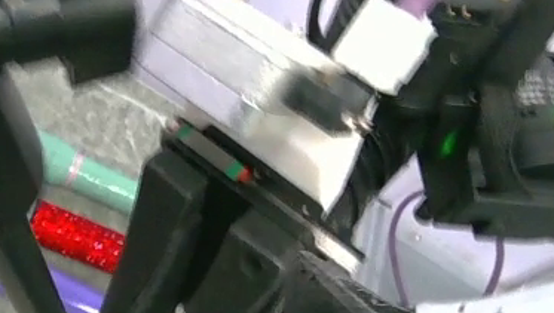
- distance from camera to the point at (274, 177)? In centimetres, please.
- 21.3 centimetres
- distance from camera to the point at (297, 58)? In centimetres, please.
- 16.4 centimetres
- distance from camera to the point at (82, 252)? In centimetres, please.
- 54.9 centimetres
